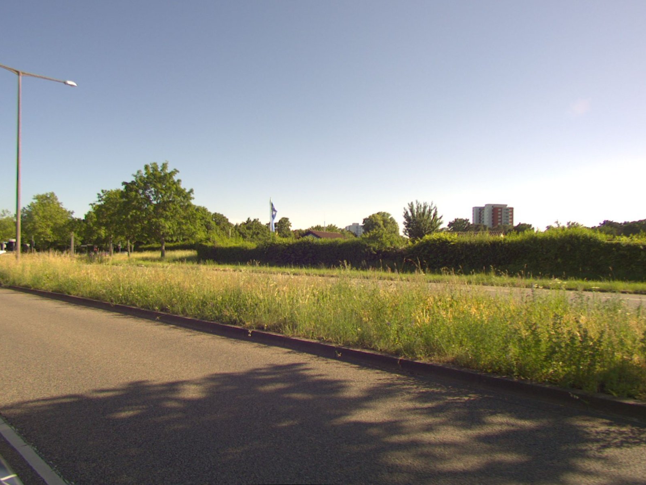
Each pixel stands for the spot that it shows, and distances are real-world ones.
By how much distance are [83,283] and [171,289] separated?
4.99m

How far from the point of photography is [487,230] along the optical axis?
92.4 feet

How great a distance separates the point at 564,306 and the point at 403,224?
28636 millimetres

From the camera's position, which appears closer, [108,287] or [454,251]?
[108,287]

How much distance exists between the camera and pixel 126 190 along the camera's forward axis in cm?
4773

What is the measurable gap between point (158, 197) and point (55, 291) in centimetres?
3704

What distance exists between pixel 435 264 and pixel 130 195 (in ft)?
119

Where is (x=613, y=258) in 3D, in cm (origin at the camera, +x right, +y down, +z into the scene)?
(1562, 86, 2288)

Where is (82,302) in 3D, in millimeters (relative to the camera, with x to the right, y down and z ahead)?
(-6987, 1692, 11242)

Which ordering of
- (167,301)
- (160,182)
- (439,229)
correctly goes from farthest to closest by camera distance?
(160,182), (439,229), (167,301)

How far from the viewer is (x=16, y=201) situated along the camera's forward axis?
22.6 meters

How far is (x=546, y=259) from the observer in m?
24.7

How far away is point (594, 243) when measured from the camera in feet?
76.5

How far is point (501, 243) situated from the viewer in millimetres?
26240

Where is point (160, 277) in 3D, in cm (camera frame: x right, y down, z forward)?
(-457, 96, 1101)

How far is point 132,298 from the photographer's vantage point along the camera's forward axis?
1006 centimetres

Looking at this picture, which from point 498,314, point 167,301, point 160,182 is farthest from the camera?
point 160,182

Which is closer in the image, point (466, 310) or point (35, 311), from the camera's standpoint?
point (466, 310)

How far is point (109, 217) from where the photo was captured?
55645 mm

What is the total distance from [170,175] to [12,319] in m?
43.7

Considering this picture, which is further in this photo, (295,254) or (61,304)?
(295,254)

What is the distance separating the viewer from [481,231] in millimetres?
28649

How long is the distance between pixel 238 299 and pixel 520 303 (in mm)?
5707
